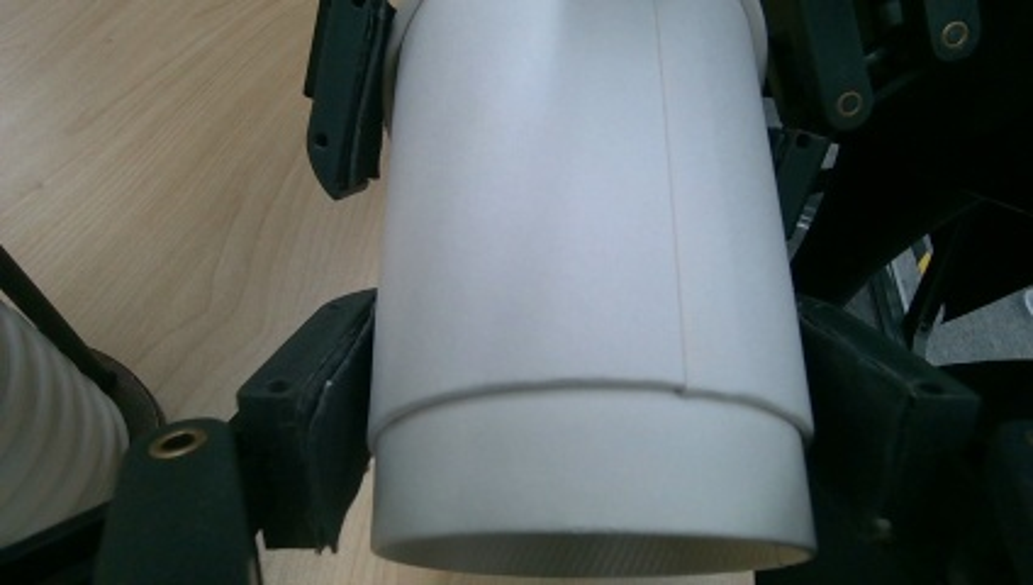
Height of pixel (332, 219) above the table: 0 millimeters.
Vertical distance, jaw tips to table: 122 millimeters.
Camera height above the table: 216 millimeters.
